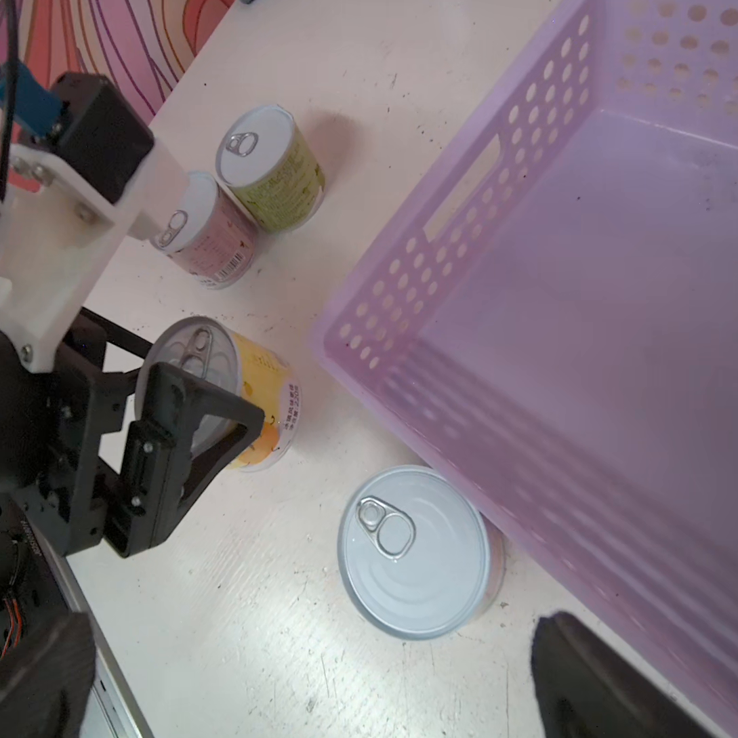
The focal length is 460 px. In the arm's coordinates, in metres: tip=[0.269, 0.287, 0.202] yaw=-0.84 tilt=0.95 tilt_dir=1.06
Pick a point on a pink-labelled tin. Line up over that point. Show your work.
Pink-labelled tin: pixel (414, 551)
Where the gripper would land: (444, 617)
Gap right in the image ≈ -0.011 m
Gap up in the image ≈ 0.026 m
Image right, in the arm's axes = (cos(yaw), sin(yaw)) = (cos(-0.84), sin(-0.84)) = (0.667, -0.745)
Image up, in the arm's axes = (-sin(yaw), cos(yaw)) = (0.745, 0.667)
Move = gap right × image right + gap up × image up = -0.011 × (0.667, -0.745) + 0.026 × (0.745, 0.667) = (0.012, 0.026) m
Target = tip + move = (0.269, 0.287) + (0.012, 0.026) = (0.281, 0.313) m
Distance to move = √(0.012² + 0.026²) = 0.029 m
Lined up before the move (within 0.02 m)? 0.029 ≥ 0.02, so no
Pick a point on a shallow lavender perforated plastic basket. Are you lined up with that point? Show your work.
Shallow lavender perforated plastic basket: pixel (402, 257)
Where the gripper would land: (444, 617)
Gap right in the image ≈ -0.003 m
Gap up in the image ≈ 0.178 m
Image right, in the arm's axes = (cos(yaw), sin(yaw)) = (cos(-0.84), sin(-0.84)) = (0.667, -0.745)
Image up, in the arm's axes = (-sin(yaw), cos(yaw)) = (0.745, 0.667)
Move = gap right × image right + gap up × image up = -0.003 × (0.667, -0.745) + 0.178 × (0.745, 0.667) = (0.131, 0.121) m
Target = tip + move = (0.269, 0.287) + (0.131, 0.121) = (0.400, 0.408) m
Distance to move = √(0.131² + 0.121²) = 0.178 m
Lined up (within 0.02 m)? 0.178 ≥ 0.02, so no
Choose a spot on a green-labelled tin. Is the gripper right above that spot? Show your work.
Green-labelled tin: pixel (276, 165)
Where the gripper would land: (444, 617)
Gap right in the image ≈ -0.099 m
Gap up in the image ≈ 0.296 m
Image right, in the arm's axes = (cos(yaw), sin(yaw)) = (cos(-0.84), sin(-0.84)) = (0.667, -0.745)
Image up, in the arm's axes = (-sin(yaw), cos(yaw)) = (0.745, 0.667)
Move = gap right × image right + gap up × image up = -0.099 × (0.667, -0.745) + 0.296 × (0.745, 0.667) = (0.154, 0.271) m
Target = tip + move = (0.269, 0.287) + (0.154, 0.271) = (0.423, 0.558) m
Distance to move = √(0.154² + 0.271²) = 0.312 m
Lined up (within 0.02 m)? 0.312 ≥ 0.02, so no
